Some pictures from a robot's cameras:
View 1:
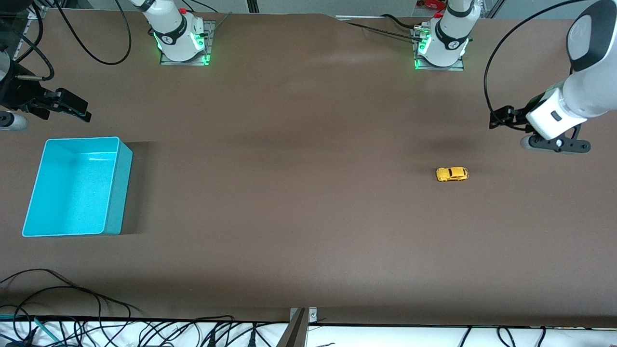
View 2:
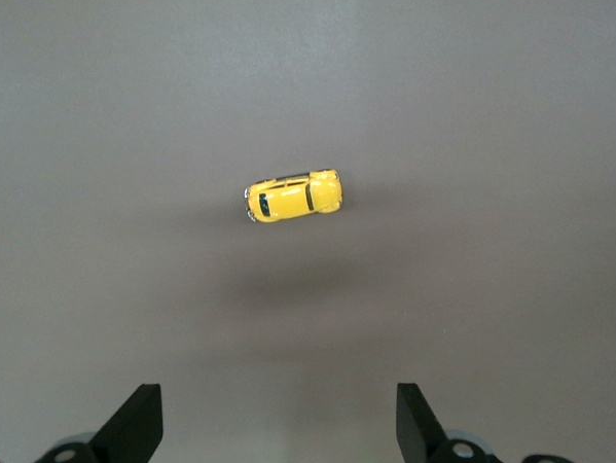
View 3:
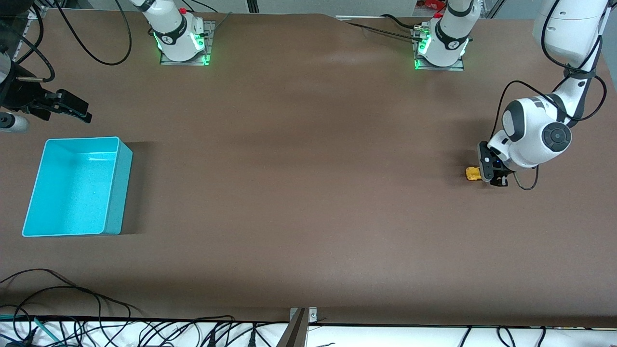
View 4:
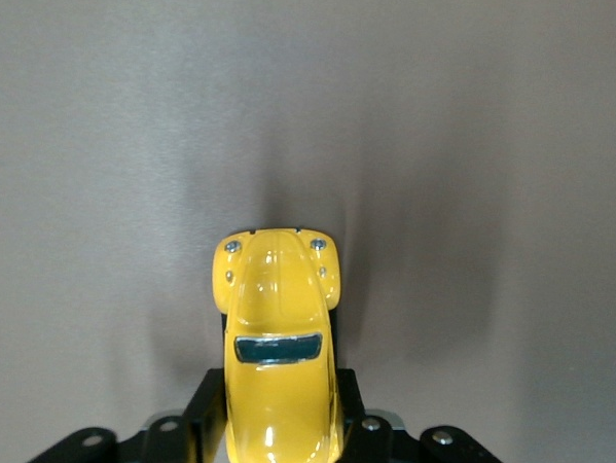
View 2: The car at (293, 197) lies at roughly 430 mm from the camera.
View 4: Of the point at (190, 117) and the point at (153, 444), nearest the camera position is the point at (153, 444).
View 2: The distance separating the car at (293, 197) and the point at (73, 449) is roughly 342 mm.
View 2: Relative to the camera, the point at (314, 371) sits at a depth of 528 mm.
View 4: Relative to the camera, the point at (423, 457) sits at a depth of 105 mm.
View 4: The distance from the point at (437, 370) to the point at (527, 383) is 43 mm.
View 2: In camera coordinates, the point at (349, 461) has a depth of 573 mm.
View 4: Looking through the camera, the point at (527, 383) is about 177 mm away.
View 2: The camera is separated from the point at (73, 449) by 105 mm.
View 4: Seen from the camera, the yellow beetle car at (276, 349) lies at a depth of 134 mm.
